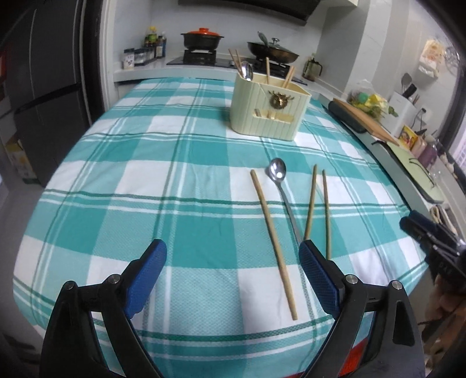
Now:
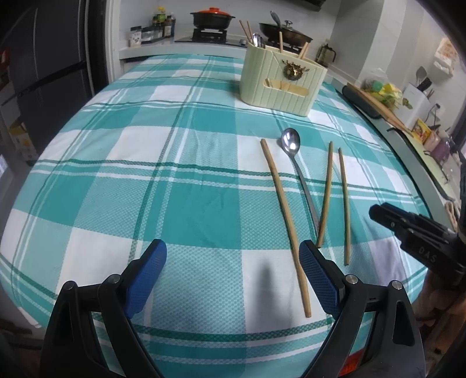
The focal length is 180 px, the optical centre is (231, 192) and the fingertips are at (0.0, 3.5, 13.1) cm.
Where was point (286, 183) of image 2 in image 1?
[273, 209]
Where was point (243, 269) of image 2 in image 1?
[239, 284]
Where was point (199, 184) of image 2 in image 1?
[200, 215]
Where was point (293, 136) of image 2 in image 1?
[279, 166]
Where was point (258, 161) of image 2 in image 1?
[249, 191]
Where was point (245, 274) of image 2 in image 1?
[241, 287]
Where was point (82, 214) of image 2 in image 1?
[100, 244]
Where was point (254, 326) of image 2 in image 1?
[251, 328]
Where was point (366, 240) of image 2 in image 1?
[347, 253]
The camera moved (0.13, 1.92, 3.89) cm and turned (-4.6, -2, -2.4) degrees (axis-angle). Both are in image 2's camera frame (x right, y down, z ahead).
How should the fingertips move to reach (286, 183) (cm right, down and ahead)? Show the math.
Same point in image 1: (273, 209)
Lens distortion: too large to triangulate
Estimated depth ≈ 21.3 cm
Right of the camera ≈ 6.7 cm
Down from the camera ≈ -1.2 cm
From the fingertips = (right, down, depth) − fingertips = (6.7, -1.2, 21.3) − (0.0, 3.5, 13.1) = (6.7, -4.7, 8.2) cm
Would the fingertips close on that exact spot? no
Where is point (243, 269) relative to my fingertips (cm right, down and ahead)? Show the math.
Same point in image 1: (239, 284)
Lens distortion: small
With the camera's turn undone = (239, 284) rotated by (4.6, 2, 2.4) degrees = (241, 267)
Parallax in x = 241 − 243 = -2 px, too small to triangulate
Estimated depth ≈ 14.4 cm
Right of the camera ≈ 1.0 cm
Down from the camera ≈ 6.6 cm
From the fingertips = (right, down, depth) − fingertips = (1.0, 6.6, 14.4) − (0.0, 3.5, 13.1) = (1.0, 3.1, 1.3) cm
Would the fingertips close on that exact spot? no
